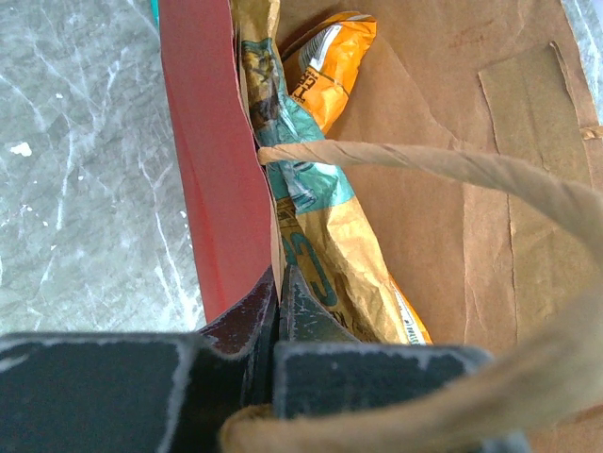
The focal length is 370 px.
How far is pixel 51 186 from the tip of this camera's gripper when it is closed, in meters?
0.266

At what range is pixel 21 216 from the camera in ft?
0.973

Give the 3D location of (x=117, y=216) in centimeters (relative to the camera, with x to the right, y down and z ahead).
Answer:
(-16.1, -1.1, 32.4)

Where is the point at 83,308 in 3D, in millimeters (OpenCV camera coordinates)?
(-186, 68, 314)

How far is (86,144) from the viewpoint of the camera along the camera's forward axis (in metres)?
0.314

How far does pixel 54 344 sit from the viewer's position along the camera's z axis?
3.4 centimetres

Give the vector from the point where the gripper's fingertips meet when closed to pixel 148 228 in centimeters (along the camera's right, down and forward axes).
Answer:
(-13.9, -1.9, 18.4)

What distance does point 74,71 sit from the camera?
1.017ft

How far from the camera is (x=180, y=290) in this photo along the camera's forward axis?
34.4 centimetres

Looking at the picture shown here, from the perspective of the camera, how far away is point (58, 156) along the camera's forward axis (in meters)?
0.306

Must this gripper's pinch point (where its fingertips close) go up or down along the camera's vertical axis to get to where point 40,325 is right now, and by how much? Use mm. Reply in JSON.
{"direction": "down", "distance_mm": 61}

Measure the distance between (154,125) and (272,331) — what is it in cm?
30.2

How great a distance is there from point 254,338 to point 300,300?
0.089 feet

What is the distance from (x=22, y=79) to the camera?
0.972 ft

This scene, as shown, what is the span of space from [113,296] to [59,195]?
9.6 centimetres

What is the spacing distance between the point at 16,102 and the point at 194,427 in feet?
1.170

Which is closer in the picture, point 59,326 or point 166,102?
point 59,326

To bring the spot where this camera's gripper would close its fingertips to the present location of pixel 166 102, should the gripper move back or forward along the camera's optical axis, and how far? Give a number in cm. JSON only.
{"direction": "forward", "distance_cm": 18.9}

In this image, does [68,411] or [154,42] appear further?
[154,42]

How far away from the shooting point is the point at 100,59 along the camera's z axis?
12.48 inches

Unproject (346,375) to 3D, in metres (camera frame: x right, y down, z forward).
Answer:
(0.004, 0.013, 0.032)

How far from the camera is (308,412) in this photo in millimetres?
30

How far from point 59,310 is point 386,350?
350 mm

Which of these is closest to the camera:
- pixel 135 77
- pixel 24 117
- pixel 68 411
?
pixel 68 411

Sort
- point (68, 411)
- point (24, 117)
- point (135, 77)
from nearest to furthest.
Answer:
1. point (68, 411)
2. point (24, 117)
3. point (135, 77)
